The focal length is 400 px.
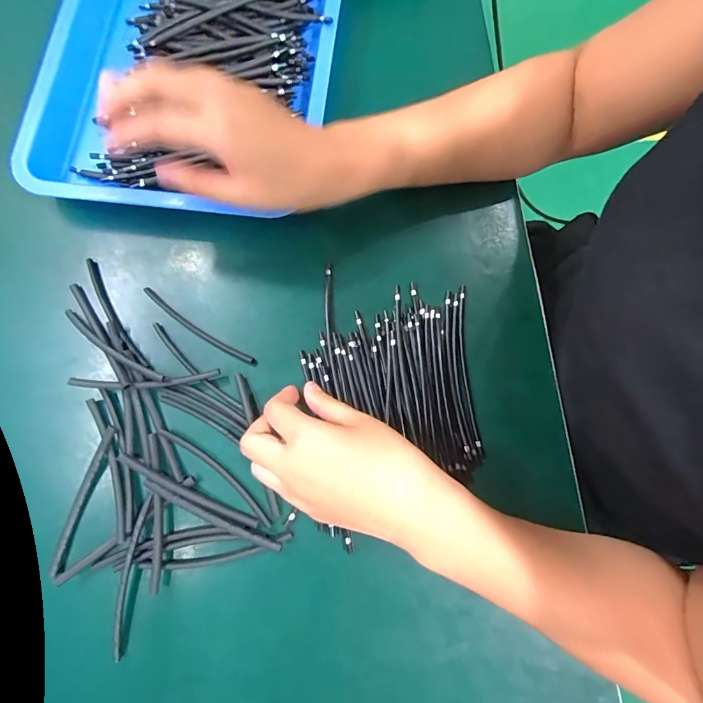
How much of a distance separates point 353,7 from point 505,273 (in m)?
0.354

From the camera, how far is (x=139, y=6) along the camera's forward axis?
0.408 meters

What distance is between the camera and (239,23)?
37.5cm

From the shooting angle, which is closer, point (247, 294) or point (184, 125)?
point (184, 125)

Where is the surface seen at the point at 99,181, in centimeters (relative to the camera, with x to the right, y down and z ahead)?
(-23.1, -15.6, 36.2)

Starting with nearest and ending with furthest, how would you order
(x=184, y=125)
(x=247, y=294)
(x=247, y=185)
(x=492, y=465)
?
(x=184, y=125), (x=247, y=185), (x=492, y=465), (x=247, y=294)

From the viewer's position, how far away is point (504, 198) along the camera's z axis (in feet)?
1.187

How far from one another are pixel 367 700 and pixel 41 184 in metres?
0.473

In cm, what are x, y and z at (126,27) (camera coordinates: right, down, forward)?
(-23.1, -33.3, 40.5)

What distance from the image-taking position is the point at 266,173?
0.272 m

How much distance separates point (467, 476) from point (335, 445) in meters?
0.129

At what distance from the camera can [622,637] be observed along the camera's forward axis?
0.223 metres

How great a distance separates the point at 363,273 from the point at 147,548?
27.7cm

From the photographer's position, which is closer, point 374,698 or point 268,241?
point 374,698

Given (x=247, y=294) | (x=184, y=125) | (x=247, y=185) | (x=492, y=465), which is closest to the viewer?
(x=184, y=125)

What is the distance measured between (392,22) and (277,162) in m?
0.355

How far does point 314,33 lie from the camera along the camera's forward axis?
0.402 metres

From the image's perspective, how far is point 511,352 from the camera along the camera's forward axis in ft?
1.108

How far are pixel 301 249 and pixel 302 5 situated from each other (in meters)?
0.250

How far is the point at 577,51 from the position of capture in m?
0.321

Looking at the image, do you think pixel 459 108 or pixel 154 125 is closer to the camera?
pixel 154 125

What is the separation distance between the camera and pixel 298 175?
0.279 m

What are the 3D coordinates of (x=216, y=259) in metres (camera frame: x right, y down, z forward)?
(-0.120, -0.082, 0.352)
